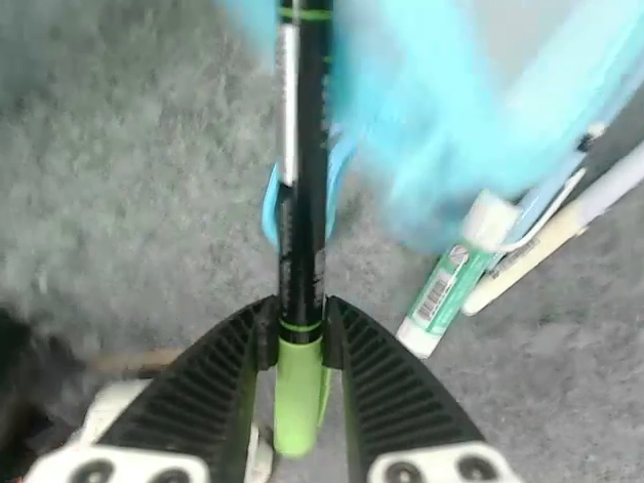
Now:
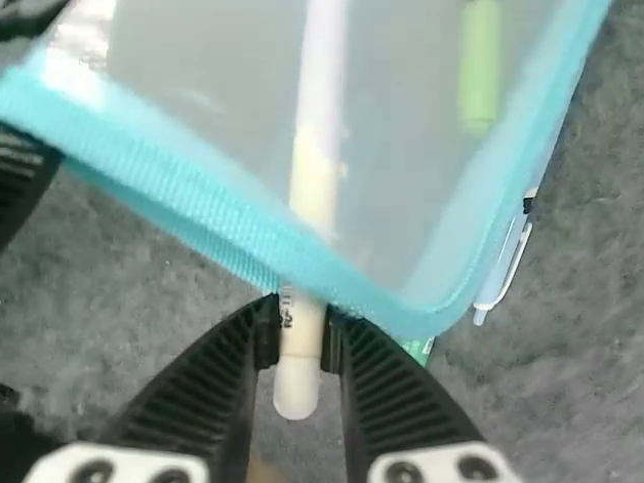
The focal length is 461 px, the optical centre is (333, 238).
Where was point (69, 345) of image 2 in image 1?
[40, 207]
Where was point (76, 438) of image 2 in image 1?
[28, 319]
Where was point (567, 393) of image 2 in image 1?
[570, 365]
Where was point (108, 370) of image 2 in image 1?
[81, 248]
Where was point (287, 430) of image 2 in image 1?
hidden
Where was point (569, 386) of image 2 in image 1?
[574, 358]
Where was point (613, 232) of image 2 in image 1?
out of view
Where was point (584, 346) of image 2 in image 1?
[601, 318]
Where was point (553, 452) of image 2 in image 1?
[539, 425]
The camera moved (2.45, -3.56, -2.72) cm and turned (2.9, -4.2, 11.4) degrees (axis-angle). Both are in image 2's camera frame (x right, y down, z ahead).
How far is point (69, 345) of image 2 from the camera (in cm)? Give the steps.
In image 1: (40, 207)
Lens distortion: small
With the camera's turn undone = (40, 207) rotated by (-2.9, 4.2, -11.4) degrees = (87, 284)
Shift in y = 284 - 345 = -61 px
Pixels from centre = 284 - 238 = 46 px
Depth = (focal length × move down - pixels from centre × move ahead) / shift = (461 × (-3.56) - 46 × (-2.72)) / (-61) = (-1641.16 - (-125.12)) / (-61) = -1516.04 / (-61) = 24.9 cm
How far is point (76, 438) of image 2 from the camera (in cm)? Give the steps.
In image 1: (28, 319)
Lens distortion: small
With the camera's turn undone = (28, 319) rotated by (-2.9, 4.2, -11.4) degrees = (94, 393)
Shift in y = 393 - 438 = -45 px
Pixels from centre = 393 - 238 = 155 px
Depth = (focal length × move down - pixels from centre × move ahead) / shift = (461 × (-3.56) - 155 × (-2.72)) / (-45) = (-1641.16 - (-421.6)) / (-45) = -1219.56 / (-45) = 27.1 cm
